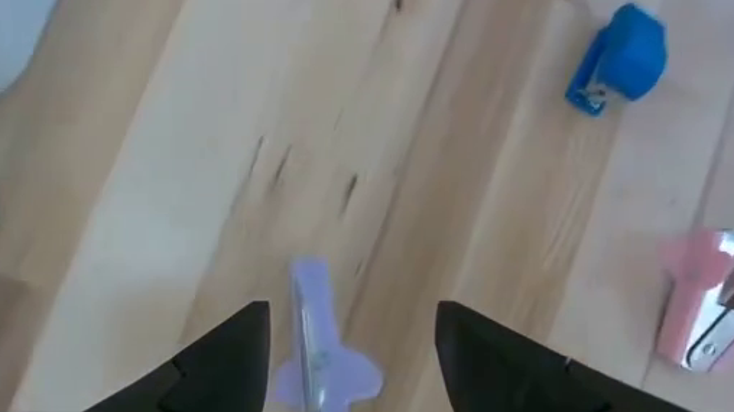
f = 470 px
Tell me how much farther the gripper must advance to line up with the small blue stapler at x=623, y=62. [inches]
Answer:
3.2
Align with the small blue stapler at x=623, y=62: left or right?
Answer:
right
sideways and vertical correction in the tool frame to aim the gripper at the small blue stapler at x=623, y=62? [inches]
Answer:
right: 3.9, up: 2.3
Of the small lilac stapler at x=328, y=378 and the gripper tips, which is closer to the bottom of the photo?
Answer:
the small lilac stapler at x=328, y=378
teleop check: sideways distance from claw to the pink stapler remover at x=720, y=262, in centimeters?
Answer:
right: 13.9
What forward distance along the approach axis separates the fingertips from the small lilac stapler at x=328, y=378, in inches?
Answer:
1.6
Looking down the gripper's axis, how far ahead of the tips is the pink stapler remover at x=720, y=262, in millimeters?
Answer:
61
